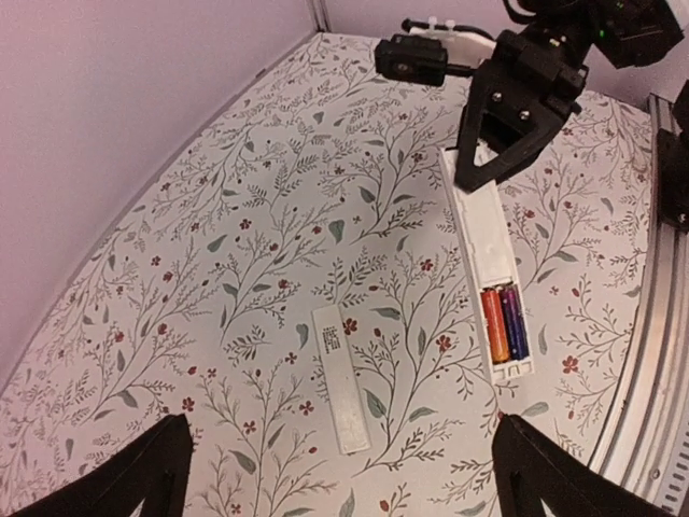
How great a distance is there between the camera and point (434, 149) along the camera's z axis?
1.552ft

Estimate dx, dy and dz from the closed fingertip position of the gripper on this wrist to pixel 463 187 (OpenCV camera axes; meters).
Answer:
(0.074, -0.092, 0.122)

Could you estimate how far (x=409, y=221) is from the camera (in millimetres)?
420

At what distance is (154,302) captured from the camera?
0.433 m

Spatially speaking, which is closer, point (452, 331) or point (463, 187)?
point (463, 187)

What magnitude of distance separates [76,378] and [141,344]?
5.04 inches

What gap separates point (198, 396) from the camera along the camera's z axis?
356mm

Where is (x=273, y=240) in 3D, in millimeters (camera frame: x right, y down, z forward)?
(-82, -15, 443)

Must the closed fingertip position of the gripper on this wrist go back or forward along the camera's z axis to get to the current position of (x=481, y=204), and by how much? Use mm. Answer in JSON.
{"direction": "forward", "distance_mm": 122}

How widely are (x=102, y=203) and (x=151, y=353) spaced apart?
290mm

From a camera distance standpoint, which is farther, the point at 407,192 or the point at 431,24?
the point at 407,192

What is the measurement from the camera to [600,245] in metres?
0.353

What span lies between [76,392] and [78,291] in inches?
6.56

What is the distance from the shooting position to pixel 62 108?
15.83 inches

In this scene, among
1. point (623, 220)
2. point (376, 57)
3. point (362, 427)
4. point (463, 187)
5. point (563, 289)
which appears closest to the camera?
point (463, 187)

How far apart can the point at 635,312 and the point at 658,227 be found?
0.133m

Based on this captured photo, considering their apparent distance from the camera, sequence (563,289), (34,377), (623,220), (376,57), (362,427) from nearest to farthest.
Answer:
(376,57), (362,427), (563,289), (623,220), (34,377)

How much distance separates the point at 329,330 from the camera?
36.4 cm

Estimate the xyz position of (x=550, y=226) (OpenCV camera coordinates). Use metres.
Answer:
(0.242, -0.030, 0.379)

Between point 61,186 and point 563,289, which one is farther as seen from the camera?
point 61,186

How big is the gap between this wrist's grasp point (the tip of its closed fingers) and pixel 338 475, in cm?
25.0

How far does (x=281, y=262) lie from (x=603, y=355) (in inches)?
14.49

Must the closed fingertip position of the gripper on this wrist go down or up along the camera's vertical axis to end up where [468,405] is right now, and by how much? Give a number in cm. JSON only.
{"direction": "down", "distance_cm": 8.7}

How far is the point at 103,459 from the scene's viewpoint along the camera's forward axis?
0.330 metres

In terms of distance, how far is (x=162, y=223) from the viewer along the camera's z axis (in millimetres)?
505

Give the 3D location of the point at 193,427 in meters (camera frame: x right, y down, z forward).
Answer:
(-0.157, 0.185, 0.339)

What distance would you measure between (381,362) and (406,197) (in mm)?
201
